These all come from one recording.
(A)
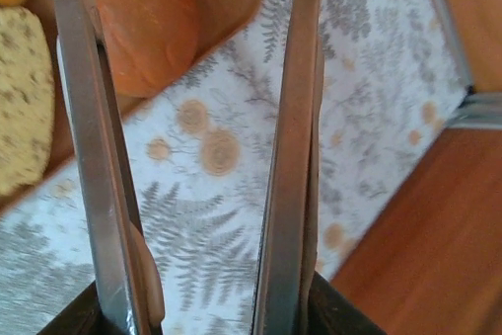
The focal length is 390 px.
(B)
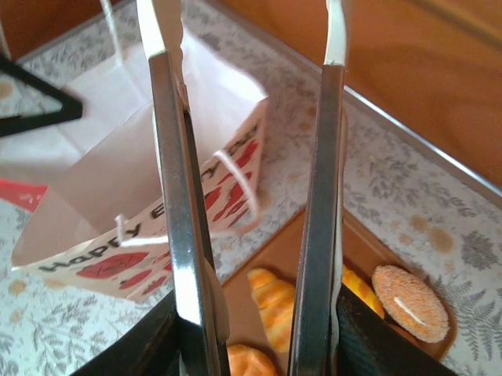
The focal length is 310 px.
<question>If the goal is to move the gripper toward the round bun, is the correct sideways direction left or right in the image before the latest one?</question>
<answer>left</answer>
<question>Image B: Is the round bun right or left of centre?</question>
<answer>right</answer>
